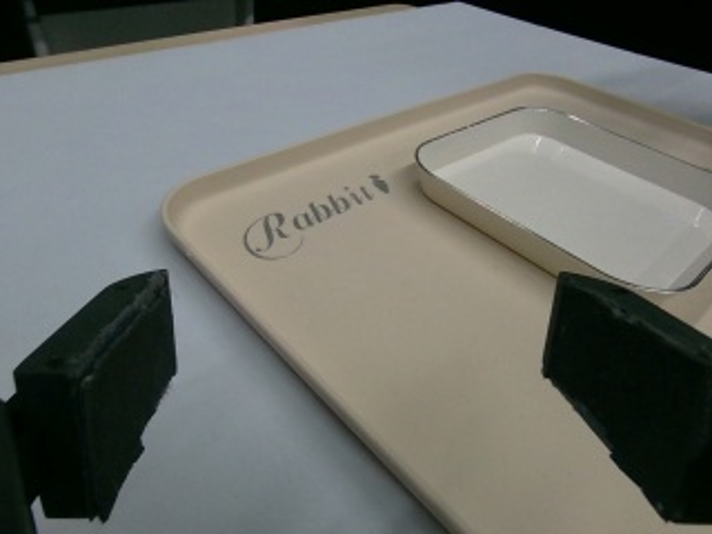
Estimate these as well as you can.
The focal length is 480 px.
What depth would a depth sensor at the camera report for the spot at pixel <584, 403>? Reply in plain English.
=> It's 96 millimetres away.
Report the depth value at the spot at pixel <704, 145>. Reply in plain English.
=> Looks like 380 millimetres.
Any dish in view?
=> yes
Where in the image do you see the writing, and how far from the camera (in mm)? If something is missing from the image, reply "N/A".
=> <314, 216>, 259 millimetres
